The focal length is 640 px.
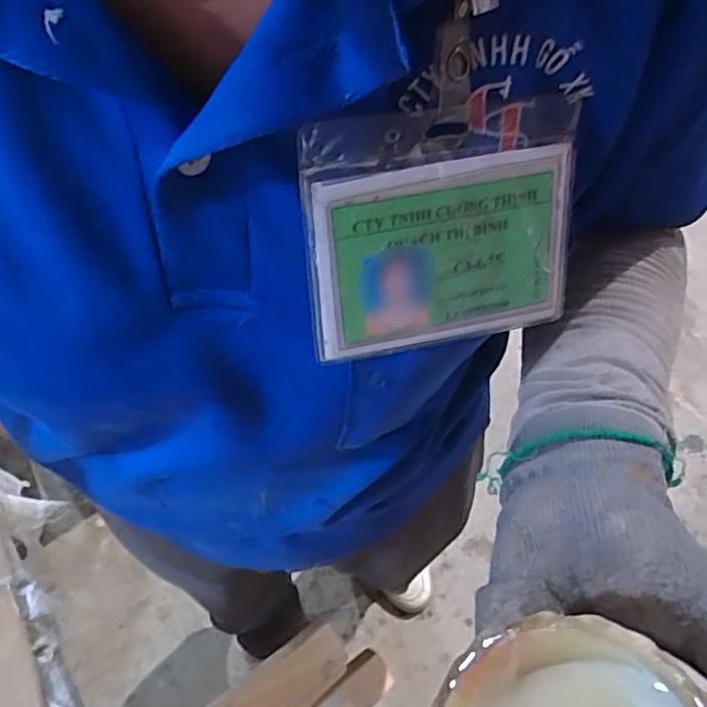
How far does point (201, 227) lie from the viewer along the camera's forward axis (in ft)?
0.691

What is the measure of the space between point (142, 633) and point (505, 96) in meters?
1.248

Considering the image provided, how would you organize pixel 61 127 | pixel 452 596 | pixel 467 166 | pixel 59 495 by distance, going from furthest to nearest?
pixel 452 596 → pixel 59 495 → pixel 467 166 → pixel 61 127

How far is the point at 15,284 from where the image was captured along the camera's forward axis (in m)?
0.215

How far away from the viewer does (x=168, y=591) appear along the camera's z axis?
4.044 feet

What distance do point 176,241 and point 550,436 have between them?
15.8 centimetres

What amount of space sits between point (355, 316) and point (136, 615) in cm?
119.1

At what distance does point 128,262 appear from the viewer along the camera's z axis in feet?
0.722

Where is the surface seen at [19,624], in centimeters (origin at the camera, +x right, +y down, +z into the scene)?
(-28.1, 22.8, 53.8)

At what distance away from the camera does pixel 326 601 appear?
120.6cm

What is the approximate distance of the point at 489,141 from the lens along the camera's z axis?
0.715 feet

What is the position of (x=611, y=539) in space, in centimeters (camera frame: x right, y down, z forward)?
(8.2, 5.9, 20.3)

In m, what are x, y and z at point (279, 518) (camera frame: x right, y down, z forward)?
(-0.040, 0.089, 0.345)

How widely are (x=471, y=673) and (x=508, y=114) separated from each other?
0.575 feet

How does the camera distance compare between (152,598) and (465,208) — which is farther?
(152,598)

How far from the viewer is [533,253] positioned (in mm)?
241

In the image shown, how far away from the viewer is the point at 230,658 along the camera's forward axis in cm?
113.3

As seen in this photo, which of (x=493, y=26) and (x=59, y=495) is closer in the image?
(x=493, y=26)

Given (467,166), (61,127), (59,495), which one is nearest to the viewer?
(61,127)

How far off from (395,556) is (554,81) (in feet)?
1.216

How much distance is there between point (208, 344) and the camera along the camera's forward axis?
241 mm

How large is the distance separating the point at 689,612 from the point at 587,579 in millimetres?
32

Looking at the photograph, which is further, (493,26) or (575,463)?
(575,463)
